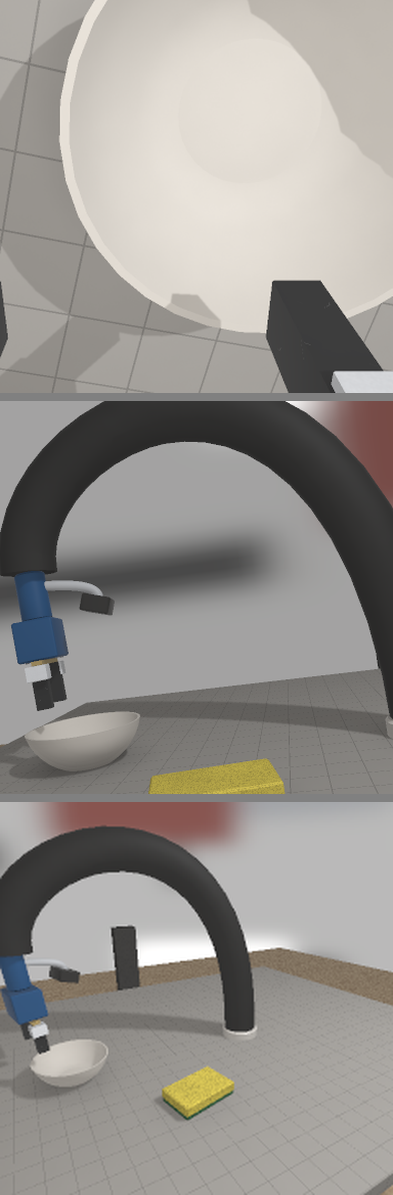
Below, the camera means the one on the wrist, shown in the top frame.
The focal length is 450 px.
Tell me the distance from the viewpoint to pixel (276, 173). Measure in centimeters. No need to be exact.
20 cm
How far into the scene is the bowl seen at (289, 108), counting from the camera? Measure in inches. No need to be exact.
8 in
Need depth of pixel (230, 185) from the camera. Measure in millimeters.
199 mm
